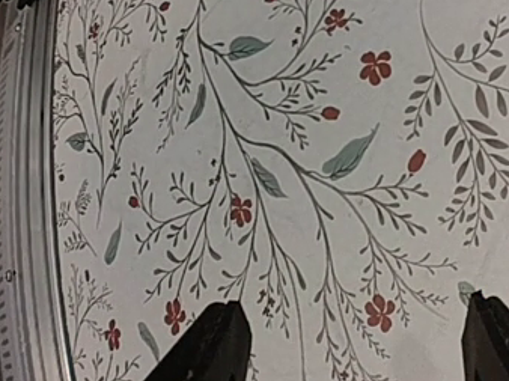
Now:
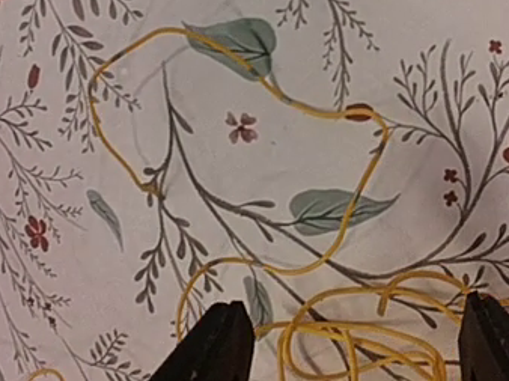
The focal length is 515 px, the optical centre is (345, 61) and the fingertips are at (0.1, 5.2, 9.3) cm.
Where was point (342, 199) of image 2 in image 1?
out of view
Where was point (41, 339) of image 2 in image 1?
out of view
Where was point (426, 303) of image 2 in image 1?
out of view
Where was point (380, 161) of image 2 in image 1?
out of view
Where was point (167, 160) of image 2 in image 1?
out of view
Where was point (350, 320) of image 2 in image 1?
out of view
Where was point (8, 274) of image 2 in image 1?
[324, 345]
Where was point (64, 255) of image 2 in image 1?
[407, 339]
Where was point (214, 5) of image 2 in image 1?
out of view
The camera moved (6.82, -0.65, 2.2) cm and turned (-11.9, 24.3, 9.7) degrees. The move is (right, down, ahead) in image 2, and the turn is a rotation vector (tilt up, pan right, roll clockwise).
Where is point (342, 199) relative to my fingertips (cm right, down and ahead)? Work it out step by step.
In image 1: out of view, so can't triangulate
Depth by eye ~ 15.1 cm
Right of the camera ~ -0.1 cm
Down from the camera ~ 4.2 cm
From the fingertips = (right, down, depth) - fingertips = (-0.1, 4.2, 15.1) - (0.1, 5.2, 9.3) = (-0.2, -1.0, 5.8) cm
Between the fingers? no
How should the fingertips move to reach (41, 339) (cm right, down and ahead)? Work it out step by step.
In image 1: out of view, so can't triangulate
Depth by eye ~ 16.8 cm
Right of the camera ~ -12.8 cm
Down from the camera ~ 11.7 cm
From the fingertips = (right, down, depth) - fingertips = (-12.8, 11.7, 16.8) - (0.1, 5.2, 9.3) = (-12.9, 6.5, 7.5) cm
Between the fingers? no
